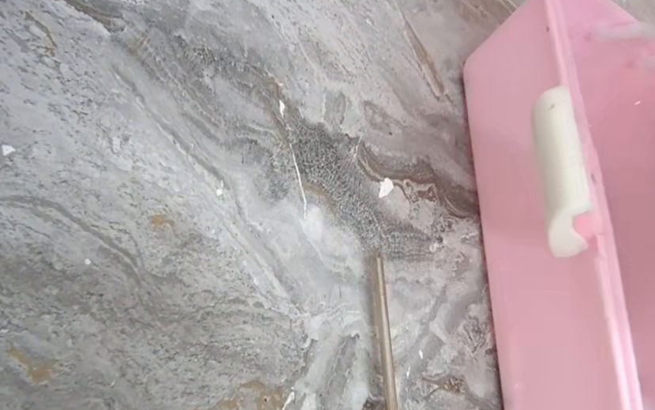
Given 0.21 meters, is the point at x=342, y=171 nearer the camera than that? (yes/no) no
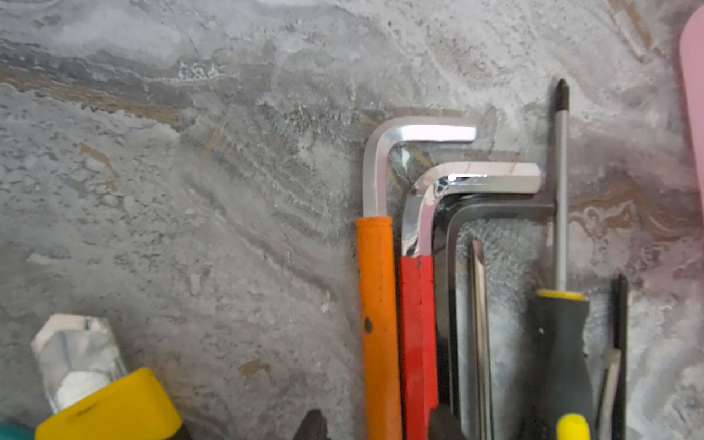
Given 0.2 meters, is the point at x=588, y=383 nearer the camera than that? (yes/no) yes
